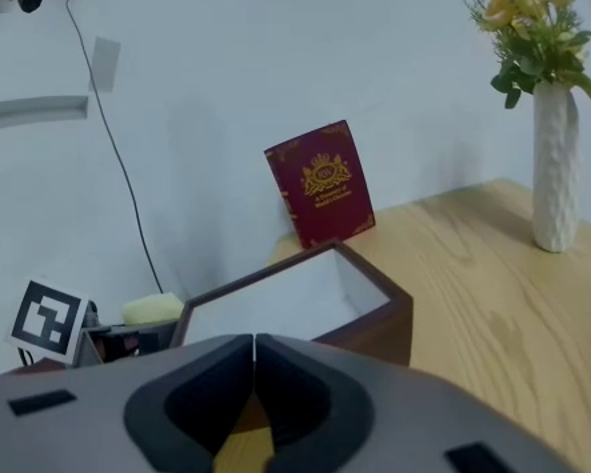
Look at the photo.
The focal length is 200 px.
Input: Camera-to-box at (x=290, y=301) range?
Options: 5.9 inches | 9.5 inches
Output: 9.5 inches
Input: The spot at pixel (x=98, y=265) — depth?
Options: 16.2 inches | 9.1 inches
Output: 16.2 inches
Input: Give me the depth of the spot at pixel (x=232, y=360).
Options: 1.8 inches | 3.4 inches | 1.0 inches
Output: 3.4 inches
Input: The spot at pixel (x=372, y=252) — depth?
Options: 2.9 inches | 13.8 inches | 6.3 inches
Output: 13.8 inches
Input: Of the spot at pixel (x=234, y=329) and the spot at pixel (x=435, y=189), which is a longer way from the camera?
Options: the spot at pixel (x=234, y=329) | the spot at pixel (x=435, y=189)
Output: the spot at pixel (x=435, y=189)
